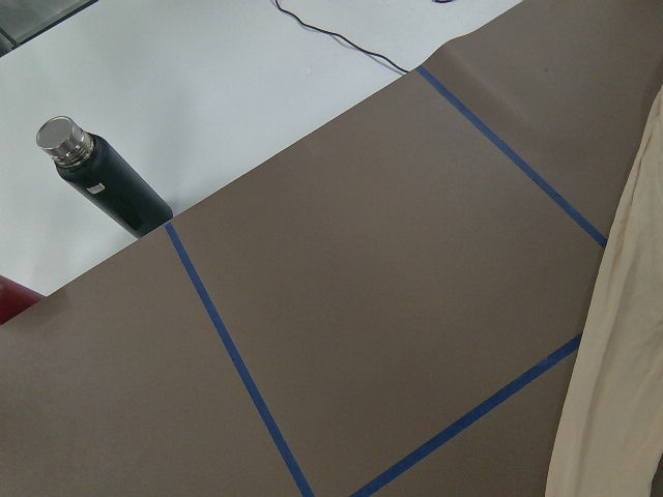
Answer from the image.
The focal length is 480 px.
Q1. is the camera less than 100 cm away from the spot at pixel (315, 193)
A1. yes

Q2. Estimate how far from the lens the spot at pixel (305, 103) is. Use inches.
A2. 31.9

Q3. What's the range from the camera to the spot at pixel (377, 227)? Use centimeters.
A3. 57.7

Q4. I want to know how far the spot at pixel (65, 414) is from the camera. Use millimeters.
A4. 548

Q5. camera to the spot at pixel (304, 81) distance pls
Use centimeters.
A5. 83.3

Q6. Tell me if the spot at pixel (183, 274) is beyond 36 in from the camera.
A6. no

